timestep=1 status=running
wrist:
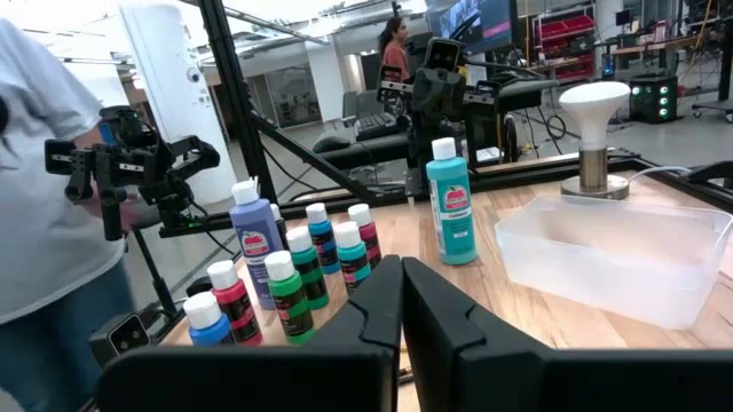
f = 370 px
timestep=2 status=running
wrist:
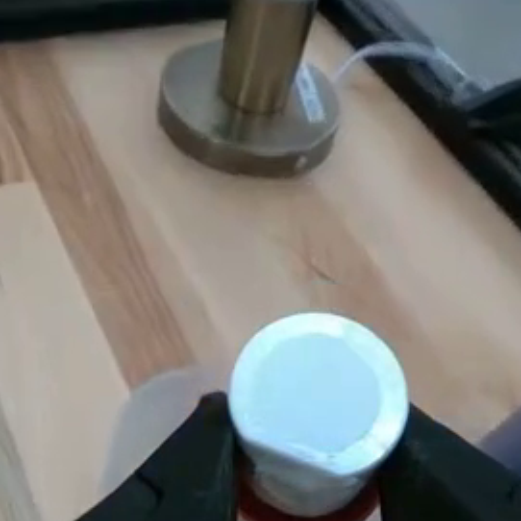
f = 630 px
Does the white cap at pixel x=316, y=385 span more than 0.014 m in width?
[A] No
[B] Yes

[B] Yes

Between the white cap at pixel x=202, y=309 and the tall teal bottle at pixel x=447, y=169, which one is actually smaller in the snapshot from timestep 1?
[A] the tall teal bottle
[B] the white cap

[B] the white cap

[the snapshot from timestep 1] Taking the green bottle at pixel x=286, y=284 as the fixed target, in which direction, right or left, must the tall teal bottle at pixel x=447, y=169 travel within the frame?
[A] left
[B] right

[A] left

